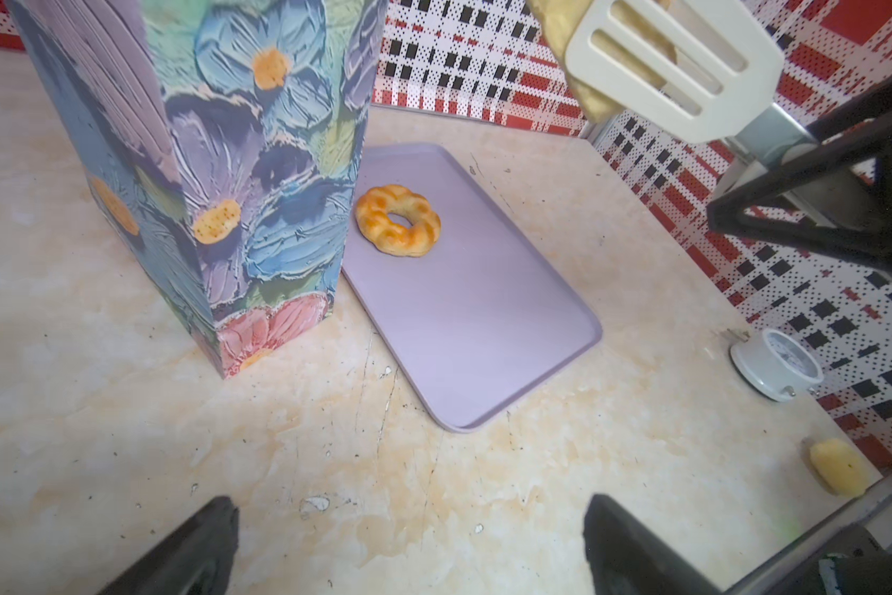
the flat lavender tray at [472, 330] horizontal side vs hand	right
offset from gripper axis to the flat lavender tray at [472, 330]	right by 7.2 cm, down by 10.1 cm
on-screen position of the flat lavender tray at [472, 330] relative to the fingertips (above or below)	above
